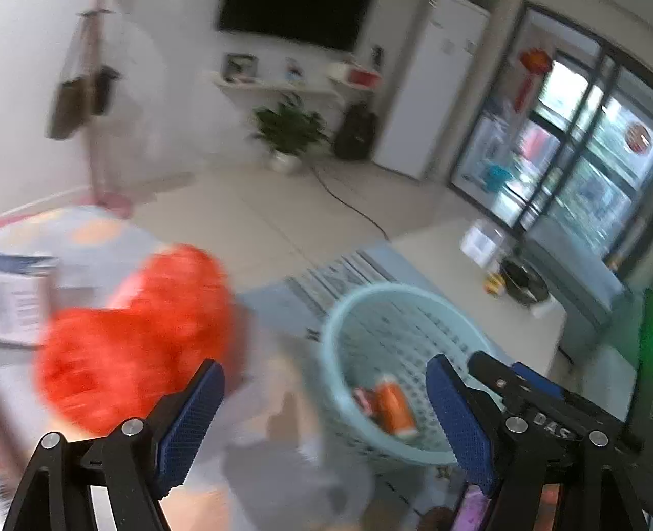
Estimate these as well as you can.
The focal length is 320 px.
The actual distance between the spot at pixel 189,441 and the spot at pixel 296,491 is close to 0.120 meters.
The z-distance from the camera to the spot at pixel 296,491 is 0.151 meters.
The estimated depth of the spot at pixel 552,158 from the camera is 2.100 meters.
Comparing the spot at pixel 132,117 and the spot at pixel 106,62, the more distant object is the spot at pixel 132,117.
Measured from the camera, the farther of the spot at pixel 492,177 and the spot at pixel 407,471 is the spot at pixel 492,177.
Along the camera's viewing axis, the spot at pixel 189,441 is 0.071 meters out.
As the crow flies, the spot at pixel 106,62 to the spot at pixel 132,117 is 0.362 meters.
